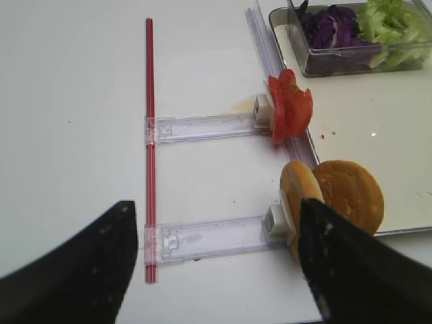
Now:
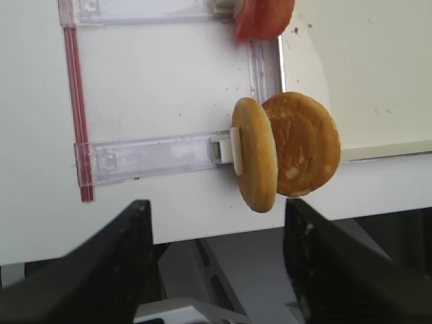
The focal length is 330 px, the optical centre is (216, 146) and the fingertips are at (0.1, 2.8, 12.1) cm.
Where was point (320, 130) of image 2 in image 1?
[357, 177]
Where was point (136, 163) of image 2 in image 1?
[195, 244]
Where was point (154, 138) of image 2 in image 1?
[212, 222]
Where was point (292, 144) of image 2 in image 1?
[337, 200]
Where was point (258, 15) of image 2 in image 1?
[288, 119]
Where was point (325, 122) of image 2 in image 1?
[359, 169]
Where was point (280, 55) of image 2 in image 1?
[310, 143]
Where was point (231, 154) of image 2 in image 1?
[282, 215]
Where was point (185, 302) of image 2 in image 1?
out of view
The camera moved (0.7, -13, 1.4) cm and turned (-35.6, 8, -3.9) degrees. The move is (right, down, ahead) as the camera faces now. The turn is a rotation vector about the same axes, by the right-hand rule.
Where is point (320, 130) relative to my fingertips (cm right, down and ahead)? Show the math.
In image 1: (357, 177)
Lens distortion: small
Corrected for the turn = (357, 177) rotated by (35.6, -8, 3.9) degrees = (324, -32)
Shift in y = -32 - 130 = -162 px
Pixels from centre = -32 - 146 = -178 px
Depth = (focal length * move down - pixels from centre * move ahead) / shift = (330 * (-13) - (-178) * 1.4) / (-162) = (-4290 - (-249.2)) / (-162) = -4040.8 / (-162) = 24.9 cm
Right of the camera = (x - centre x) * depth / focal length = (320 - 216) * 24.9 / 330 = 7.8 cm
Down from the camera = (y - centre y) * depth / focal length = (130 - 146) * 24.9 / 330 = -1.2 cm
From the fingertips = (right, down, depth) - fingertips = (7.8, -1.2, 24.9) - (0.1, 2.8, 12.1) = (7.7, -4.0, 12.8) cm
Would closing now pinch that exact spot? no
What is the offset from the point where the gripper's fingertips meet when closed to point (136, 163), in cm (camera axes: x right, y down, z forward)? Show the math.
In image 1: (195, 244)
Lens distortion: small
Corrected for the turn = (195, 244) rotated by (35.6, -8, 3.9) degrees = (146, 28)
Shift in y = 28 - 163 = -135 px
Pixels from centre = 28 - 146 = -118 px
Depth = (focal length * move down - pixels from centre * move ahead) / shift = (330 * (-13) - (-118) * 1.4) / (-135) = (-4290 - (-165.2)) / (-135) = -4124.8 / (-135) = 30.6 cm
Right of the camera = (x - centre x) * depth / focal length = (136 - 216) * 30.6 / 330 = -7.4 cm
Down from the camera = (y - centre y) * depth / focal length = (163 - 146) * 30.6 / 330 = 1.6 cm
From the fingertips = (right, down, depth) - fingertips = (-7.4, 1.6, 30.6) - (0.1, 2.8, 12.1) = (-7.5, -1.2, 18.5) cm
Would closing now pinch that exact spot? no
